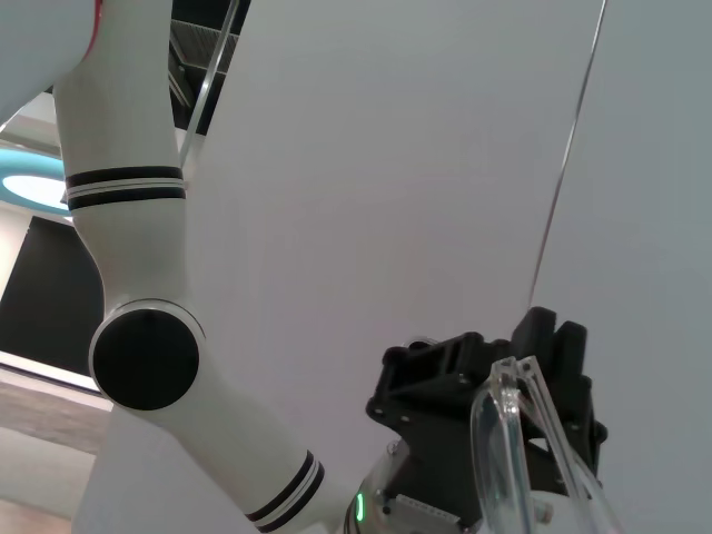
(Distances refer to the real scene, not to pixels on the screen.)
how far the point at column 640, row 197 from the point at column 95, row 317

Approximately 4803 millimetres

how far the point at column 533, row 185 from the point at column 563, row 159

Approximately 41 millimetres

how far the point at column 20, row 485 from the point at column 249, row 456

Approximately 3814 millimetres

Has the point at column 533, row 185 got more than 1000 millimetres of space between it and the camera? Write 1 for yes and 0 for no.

0

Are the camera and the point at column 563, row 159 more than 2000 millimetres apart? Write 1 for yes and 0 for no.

0

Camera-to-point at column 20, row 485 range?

Approximately 3648 millimetres

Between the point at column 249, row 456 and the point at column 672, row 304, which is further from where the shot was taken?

The point at column 672, row 304

